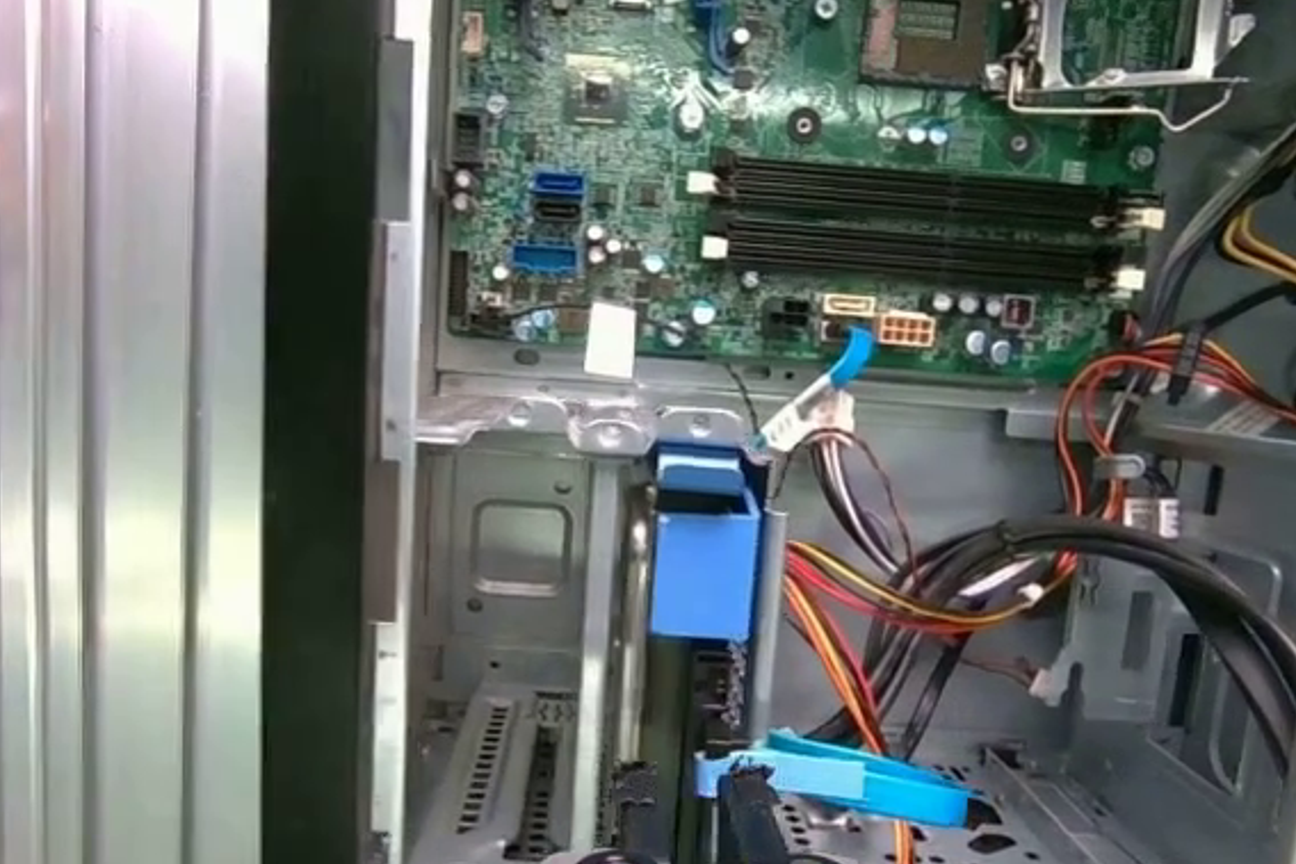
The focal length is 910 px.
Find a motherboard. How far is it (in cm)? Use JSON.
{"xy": [740, 133], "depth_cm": 31.2}
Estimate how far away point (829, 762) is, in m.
0.187
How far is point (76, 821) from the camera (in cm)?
36.2
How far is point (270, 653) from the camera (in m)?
0.172
